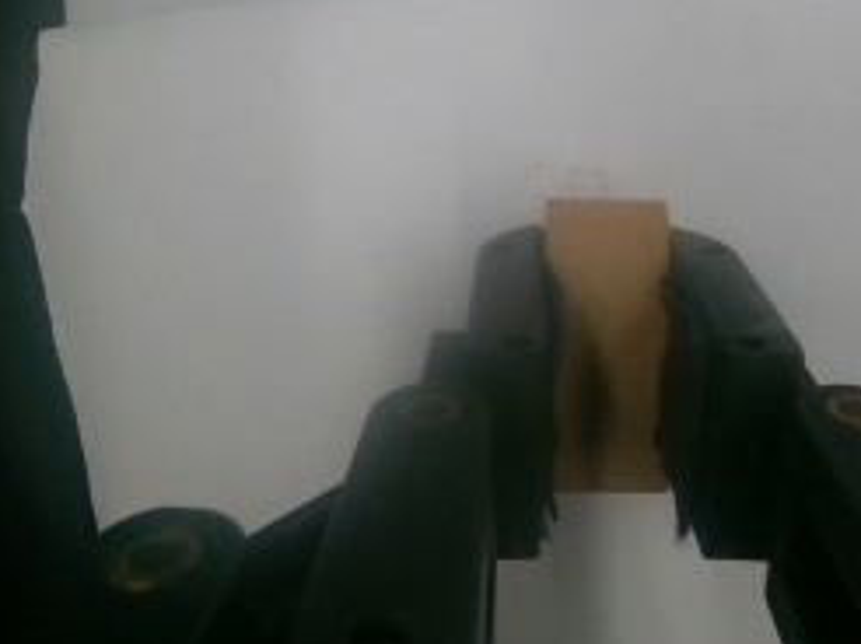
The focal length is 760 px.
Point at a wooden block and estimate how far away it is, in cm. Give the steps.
Position in the image: (603, 232)
Endpoints: (607, 201), (607, 491)
Size in pixels = 491 - 201 = 290 px
True size ~ 3.6 cm
Distance = focal length * true size / size in pixels = 760 * 3.6 / 290 = 9.4 cm
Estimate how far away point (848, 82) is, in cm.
11.9
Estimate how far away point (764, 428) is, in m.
0.08
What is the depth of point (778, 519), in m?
0.08
